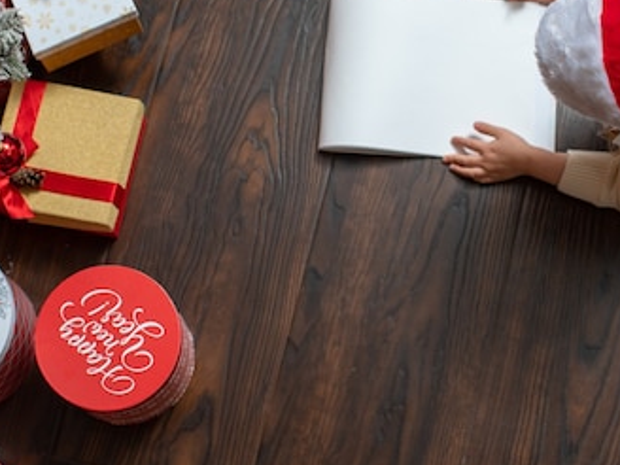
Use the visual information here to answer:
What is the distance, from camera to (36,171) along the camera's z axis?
3.80 ft

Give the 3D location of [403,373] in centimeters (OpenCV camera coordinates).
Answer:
(10, 16, 118)

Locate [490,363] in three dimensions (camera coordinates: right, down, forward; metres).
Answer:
(0.20, 0.15, 1.18)

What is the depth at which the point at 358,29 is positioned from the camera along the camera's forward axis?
1205mm

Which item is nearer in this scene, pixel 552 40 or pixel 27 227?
pixel 552 40

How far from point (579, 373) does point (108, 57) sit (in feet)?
2.14

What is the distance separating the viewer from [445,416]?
1173 millimetres

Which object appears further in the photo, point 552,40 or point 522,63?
point 522,63

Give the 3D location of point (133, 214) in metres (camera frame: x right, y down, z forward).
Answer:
(-0.20, -0.02, 1.23)

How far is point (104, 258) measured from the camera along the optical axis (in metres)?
1.23

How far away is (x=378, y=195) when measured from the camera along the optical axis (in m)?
1.21

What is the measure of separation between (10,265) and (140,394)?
0.26 m

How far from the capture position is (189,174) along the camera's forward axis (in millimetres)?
1234

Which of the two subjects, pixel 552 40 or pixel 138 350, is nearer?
pixel 552 40

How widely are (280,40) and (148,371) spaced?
0.42 meters

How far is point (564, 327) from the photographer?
1174 millimetres

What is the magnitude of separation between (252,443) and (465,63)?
1.60ft

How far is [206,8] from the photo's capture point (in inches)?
49.5

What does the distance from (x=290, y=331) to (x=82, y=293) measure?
0.24 m

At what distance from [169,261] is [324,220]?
0.18 metres

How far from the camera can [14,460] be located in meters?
1.20
